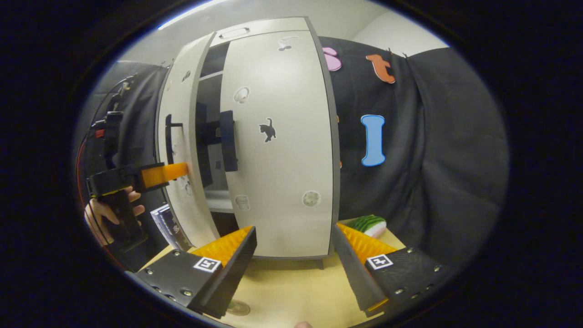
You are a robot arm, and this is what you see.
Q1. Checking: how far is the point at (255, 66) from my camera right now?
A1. 26.9cm or so.

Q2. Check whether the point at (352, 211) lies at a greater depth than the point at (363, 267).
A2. yes

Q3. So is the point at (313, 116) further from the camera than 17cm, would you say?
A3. yes

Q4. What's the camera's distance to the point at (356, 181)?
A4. Looks like 70.8cm.

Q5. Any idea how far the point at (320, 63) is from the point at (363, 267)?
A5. roughly 41.0cm

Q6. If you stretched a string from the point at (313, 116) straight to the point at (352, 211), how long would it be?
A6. The distance is about 69.1cm.

